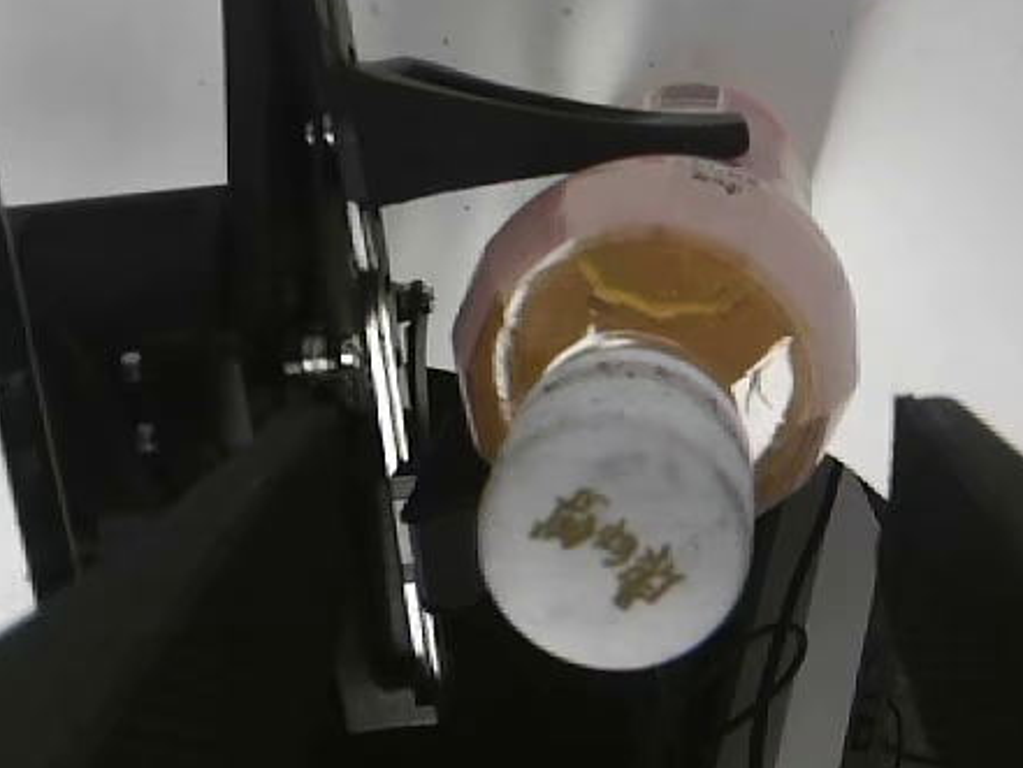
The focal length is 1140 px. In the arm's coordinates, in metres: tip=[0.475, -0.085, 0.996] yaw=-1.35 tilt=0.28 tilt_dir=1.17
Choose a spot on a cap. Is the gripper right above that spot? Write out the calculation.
Cap: pixel (618, 530)
Going straight down, the gripper lands at: (619, 484)
Gap right in the image ≈ 0.000 m
Gap up in the image ≈ -0.005 m
Image right, in the arm's axes = (cos(yaw), sin(yaw)) = (cos(-1.35), sin(-1.35)) = (0.219, -0.976)
Image up, in the arm's axes = (-sin(yaw), cos(yaw)) = (0.976, 0.219)
Move = gap right × image right + gap up × image up = 0.000 × (0.219, -0.976) + (-0.005) × (0.976, 0.219) = (-0.005, -0.001) m
Goal = tip + move = (0.475, -0.085) + (-0.005, -0.001) = (0.470, -0.086) m
Length of the move = √((-0.005)² + (-0.001)²) = 0.005 m
Lined up (within 0.02 m)? 0.005 < 0.02, so yes
